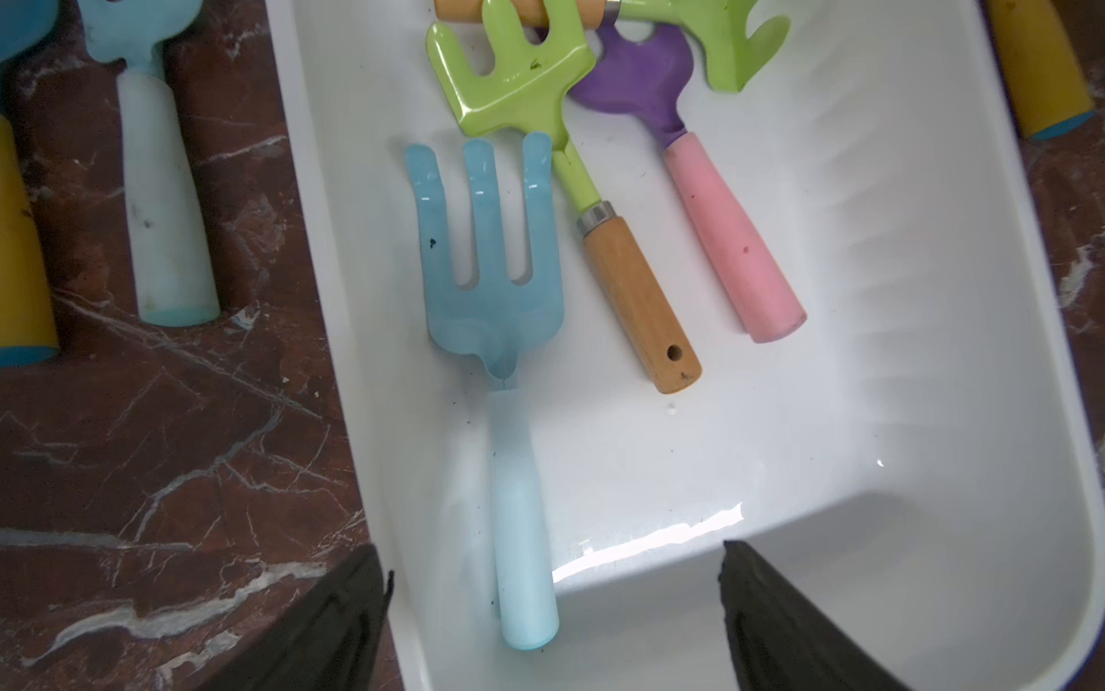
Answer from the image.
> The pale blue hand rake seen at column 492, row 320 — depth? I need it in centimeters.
Somewhere near 18.4cm.
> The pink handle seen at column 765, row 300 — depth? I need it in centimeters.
Somewhere near 18.0cm.
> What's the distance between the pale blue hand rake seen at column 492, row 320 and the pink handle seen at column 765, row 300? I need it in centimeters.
approx 12.8cm
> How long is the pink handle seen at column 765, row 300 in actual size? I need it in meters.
About 0.101m.
